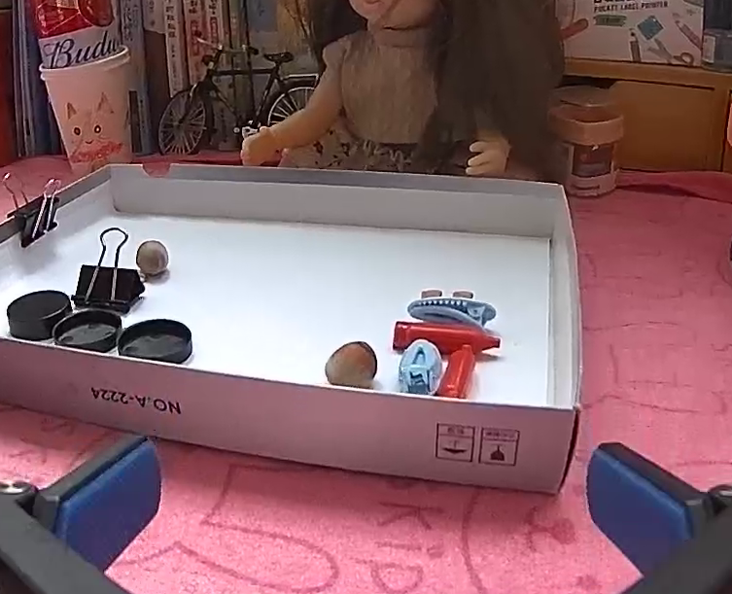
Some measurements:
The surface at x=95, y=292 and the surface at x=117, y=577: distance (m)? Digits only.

0.183

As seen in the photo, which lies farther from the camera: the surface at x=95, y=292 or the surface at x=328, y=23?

surface at x=328, y=23

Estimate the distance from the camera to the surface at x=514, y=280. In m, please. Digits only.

0.376

